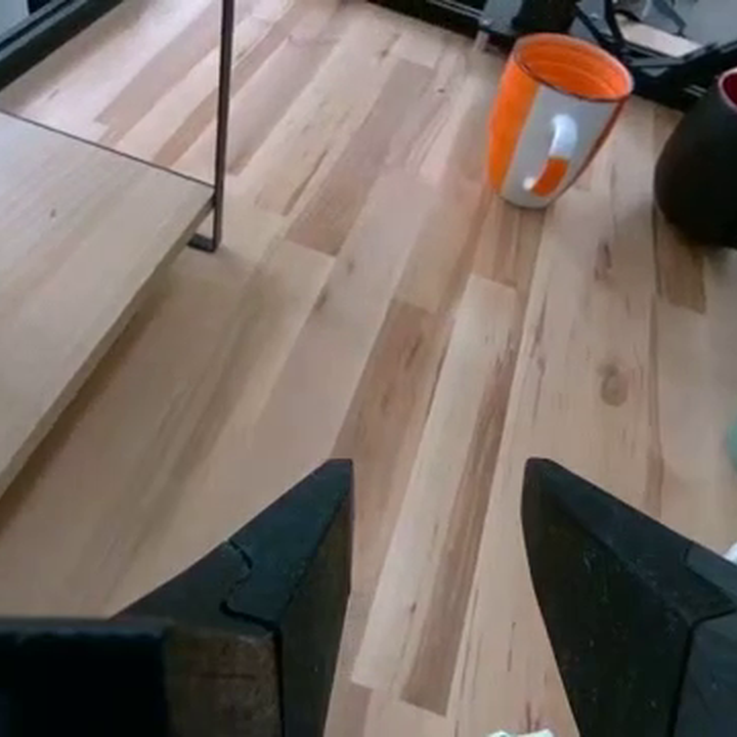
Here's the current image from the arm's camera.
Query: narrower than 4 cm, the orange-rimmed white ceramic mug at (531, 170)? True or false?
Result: false
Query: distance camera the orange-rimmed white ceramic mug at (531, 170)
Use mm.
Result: 472 mm
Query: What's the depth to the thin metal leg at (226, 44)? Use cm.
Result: 31.1 cm
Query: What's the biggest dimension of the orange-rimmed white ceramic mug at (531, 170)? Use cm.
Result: 12.1 cm
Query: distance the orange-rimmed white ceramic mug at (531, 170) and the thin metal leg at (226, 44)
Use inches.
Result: 9.5 in
